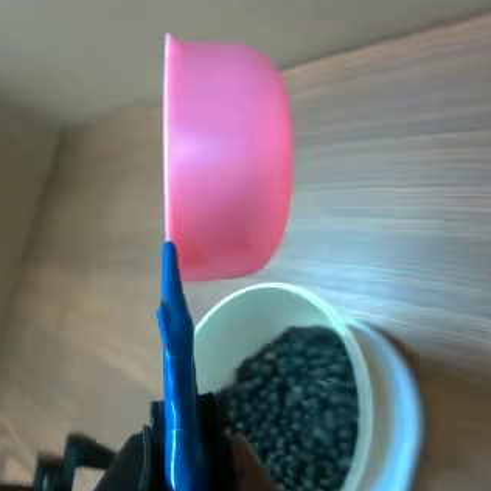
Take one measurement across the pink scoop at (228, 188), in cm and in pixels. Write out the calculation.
Physical span ≈ 6.5 cm
Endpoints: (228, 44), (228, 277)
Apparent span = 277 - 44 = 233 px
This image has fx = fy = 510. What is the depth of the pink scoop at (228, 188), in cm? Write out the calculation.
Depth = focal length · physical span / apparent span = 510 · 6.5 / 233 = 14.2 cm
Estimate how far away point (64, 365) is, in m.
0.757
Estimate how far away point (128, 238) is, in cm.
71.0
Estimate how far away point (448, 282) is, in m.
0.354
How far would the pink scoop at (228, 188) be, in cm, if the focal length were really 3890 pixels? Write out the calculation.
Depth = focal length · physical span / apparent span = 3890 · 6.5 / 233 = 108.5 cm
